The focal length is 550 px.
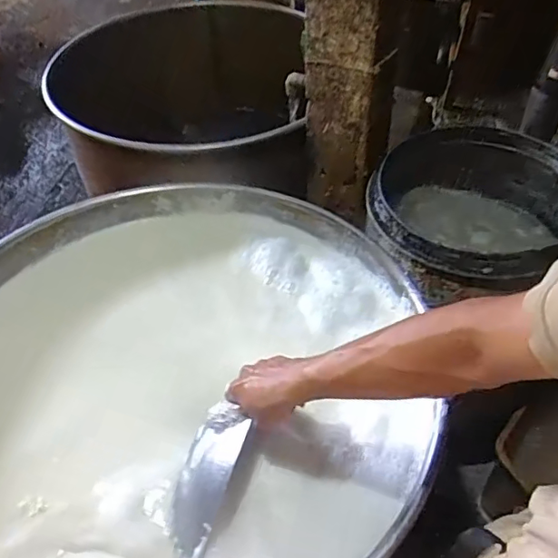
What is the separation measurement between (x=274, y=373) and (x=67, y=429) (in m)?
0.406

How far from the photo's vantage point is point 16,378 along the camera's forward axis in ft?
2.872

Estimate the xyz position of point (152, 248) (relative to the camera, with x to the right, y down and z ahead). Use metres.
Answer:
(-0.243, -0.059, 1.065)

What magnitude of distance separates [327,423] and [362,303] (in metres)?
0.222

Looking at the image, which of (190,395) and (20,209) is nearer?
(190,395)

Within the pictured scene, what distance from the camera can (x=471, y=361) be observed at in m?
0.450

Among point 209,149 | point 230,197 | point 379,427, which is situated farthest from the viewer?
point 209,149

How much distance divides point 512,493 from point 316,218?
3.003 ft

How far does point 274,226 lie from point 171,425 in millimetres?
421

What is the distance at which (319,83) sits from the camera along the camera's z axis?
1.066m

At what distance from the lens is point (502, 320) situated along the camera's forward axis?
426 millimetres

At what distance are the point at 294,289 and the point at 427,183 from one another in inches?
20.09

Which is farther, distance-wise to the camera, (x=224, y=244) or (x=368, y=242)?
(x=224, y=244)

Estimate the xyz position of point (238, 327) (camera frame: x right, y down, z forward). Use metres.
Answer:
(-0.065, 0.078, 0.877)

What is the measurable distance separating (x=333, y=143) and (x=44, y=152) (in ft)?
5.904

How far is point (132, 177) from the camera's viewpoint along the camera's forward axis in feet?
4.248

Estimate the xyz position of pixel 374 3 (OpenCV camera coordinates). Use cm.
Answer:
(15.6, -45.0, 89.6)

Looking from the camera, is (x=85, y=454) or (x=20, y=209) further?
(x=20, y=209)

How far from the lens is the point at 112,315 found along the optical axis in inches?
36.27

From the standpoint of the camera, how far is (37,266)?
0.948m

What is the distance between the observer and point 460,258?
0.912 metres

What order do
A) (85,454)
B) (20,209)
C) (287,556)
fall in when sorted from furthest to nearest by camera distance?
(20,209) > (85,454) > (287,556)

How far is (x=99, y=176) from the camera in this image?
130.1cm
